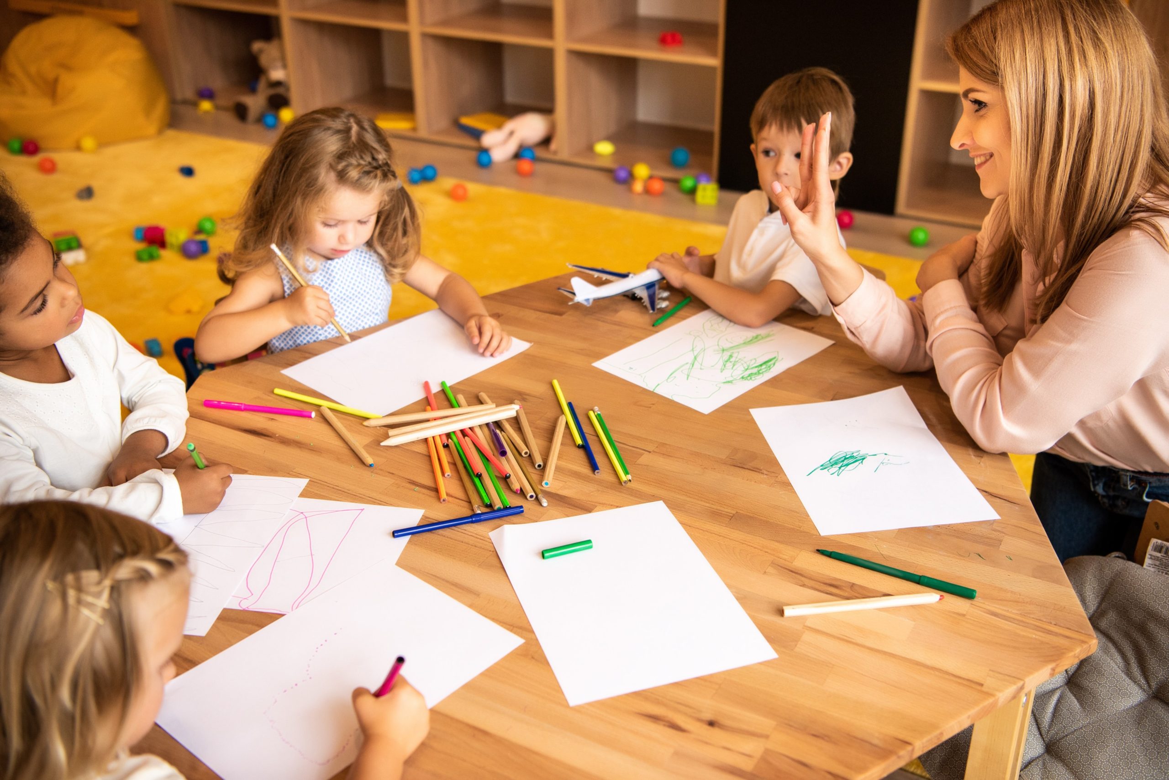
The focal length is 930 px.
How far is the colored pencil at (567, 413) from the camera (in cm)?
125.7
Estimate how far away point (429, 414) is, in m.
1.256
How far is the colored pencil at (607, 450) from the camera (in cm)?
119.4
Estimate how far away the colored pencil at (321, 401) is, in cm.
131.2
